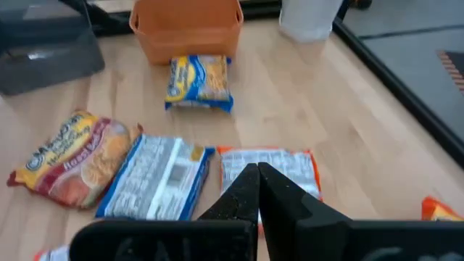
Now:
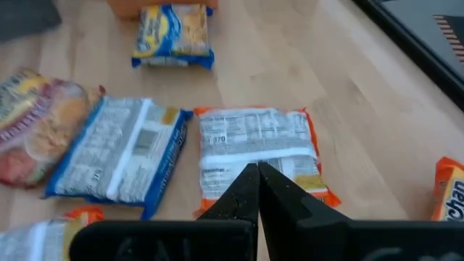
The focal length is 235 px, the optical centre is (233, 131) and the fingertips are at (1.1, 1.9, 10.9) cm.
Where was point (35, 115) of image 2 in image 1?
[89, 149]
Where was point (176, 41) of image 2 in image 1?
[201, 87]
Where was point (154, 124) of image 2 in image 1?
[184, 160]
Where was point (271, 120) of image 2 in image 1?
[281, 160]
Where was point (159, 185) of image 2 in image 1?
[187, 212]
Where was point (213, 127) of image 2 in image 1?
[232, 164]
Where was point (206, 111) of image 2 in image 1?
[227, 150]
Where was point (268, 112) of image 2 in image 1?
[279, 153]
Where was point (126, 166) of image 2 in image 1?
[162, 195]
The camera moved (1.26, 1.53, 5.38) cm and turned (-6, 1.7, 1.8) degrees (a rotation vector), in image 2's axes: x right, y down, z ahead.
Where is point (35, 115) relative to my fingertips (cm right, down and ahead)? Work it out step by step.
Same point in image 1: (89, 149)
Lens distortion: small
Corrected for the turn = (89, 149) rotated by (6, -1.7, -1.8) degrees = (80, 129)
Parallax in x = 80 - 35 = 45 px
Pixels from centre = 80 - 233 = -153 px
Depth = (focal length * move right - pixels from centre * move ahead) / parallax = (235 * 1.26 - (-153) * 5.38) / 45 = (296.1 - (-823.14)) / 45 = 1119.24 / 45 = 24.9 cm
Right of the camera ≈ -21.2 cm
Down from the camera ≈ -1.7 cm
Offset = (right, down, depth) - fingertips = (-21.2, -1.7, 24.9) - (1.1, 1.9, 10.9) = (-22.3, -3.6, 14.0) cm
Would closing now pinch that exact spot? no
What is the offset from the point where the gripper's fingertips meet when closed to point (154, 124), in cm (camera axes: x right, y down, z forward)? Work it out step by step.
Same point in image 1: (184, 160)
Lens distortion: small
Corrected for the turn = (184, 160) rotated by (6, -1.7, -1.8) degrees = (178, 137)
Parallax in x = 178 - 154 = 24 px
Pixels from centre = 178 - 233 = -55 px
Depth = (focal length * move right - pixels from centre * move ahead) / parallax = (235 * 1.26 - (-55) * 5.38) / 24 = (296.1 - (-295.9)) / 24 = 592 / 24 = 24.7 cm
Right of the camera = (x - centre x) * depth / focal length = (154 - 233) * 24.7 / 235 = -8.3 cm
Down from the camera = (y - centre y) * depth / focal length = (124 - 131) * 24.7 / 235 = -0.7 cm
Offset = (right, down, depth) - fingertips = (-8.3, -0.7, 24.7) - (1.1, 1.9, 10.9) = (-9.4, -2.6, 13.8) cm
Would closing now pinch that exact spot? no
